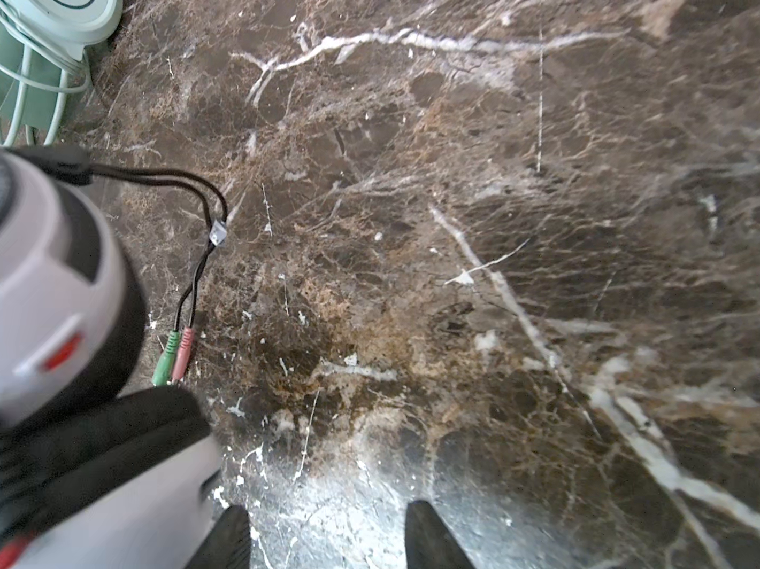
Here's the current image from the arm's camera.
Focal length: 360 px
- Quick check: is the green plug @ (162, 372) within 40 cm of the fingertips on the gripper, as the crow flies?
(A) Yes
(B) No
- A
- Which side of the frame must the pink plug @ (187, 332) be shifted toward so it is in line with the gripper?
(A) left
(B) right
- B
